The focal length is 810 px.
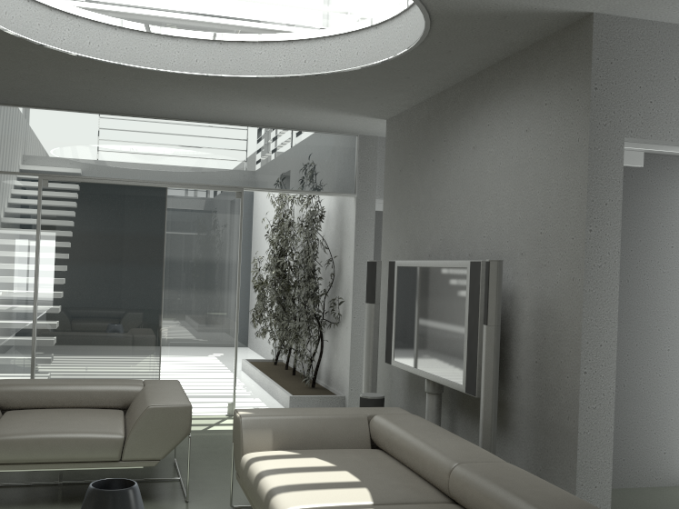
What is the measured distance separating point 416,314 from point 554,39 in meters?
2.05

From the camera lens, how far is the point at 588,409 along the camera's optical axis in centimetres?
397

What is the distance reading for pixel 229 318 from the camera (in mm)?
7434

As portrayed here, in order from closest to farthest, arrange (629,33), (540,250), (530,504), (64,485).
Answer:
(530,504) < (629,33) < (540,250) < (64,485)

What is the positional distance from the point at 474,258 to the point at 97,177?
3.63 m

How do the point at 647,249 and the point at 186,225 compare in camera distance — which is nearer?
the point at 647,249

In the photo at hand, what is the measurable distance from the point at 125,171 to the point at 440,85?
3.09 m

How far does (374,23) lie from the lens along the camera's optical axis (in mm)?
5093

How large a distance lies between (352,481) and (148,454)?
1489 millimetres

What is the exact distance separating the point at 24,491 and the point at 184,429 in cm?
105

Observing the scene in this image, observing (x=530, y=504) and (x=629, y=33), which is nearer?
(x=530, y=504)

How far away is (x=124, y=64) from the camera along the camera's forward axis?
5366 mm

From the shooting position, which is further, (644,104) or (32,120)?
(32,120)

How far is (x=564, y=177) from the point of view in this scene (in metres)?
4.17

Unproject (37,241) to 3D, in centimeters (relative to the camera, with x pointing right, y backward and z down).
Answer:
(-261, -697, -11)

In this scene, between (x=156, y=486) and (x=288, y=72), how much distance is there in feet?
9.34

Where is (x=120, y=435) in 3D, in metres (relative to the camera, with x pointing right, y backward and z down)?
(-1.24, -4.56, 1.03)

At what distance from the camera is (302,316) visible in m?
8.24

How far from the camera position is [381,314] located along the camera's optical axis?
6.93 metres

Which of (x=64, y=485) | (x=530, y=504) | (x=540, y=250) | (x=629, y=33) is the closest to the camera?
(x=530, y=504)

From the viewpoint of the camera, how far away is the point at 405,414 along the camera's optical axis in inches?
182

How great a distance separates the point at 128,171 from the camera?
724 centimetres

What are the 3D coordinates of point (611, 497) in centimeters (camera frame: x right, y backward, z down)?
(135, -400, 121)
